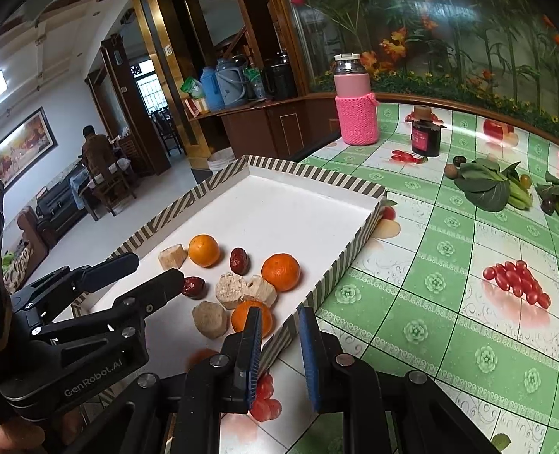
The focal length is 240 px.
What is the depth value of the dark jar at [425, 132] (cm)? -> 33.6 cm or so.
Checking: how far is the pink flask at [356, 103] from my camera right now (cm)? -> Looks like 38.0 cm.
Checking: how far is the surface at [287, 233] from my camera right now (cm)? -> About 26.0 cm.
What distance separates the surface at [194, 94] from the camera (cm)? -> The depth is 156.9 cm.
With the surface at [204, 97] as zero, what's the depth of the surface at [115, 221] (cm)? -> Close to 87.4 cm.
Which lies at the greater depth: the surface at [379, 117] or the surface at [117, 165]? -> The more distant is the surface at [117, 165].
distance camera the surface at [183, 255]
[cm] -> That's 25.5 cm.
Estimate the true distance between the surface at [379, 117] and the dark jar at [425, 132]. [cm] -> Looks like 21.1 cm.
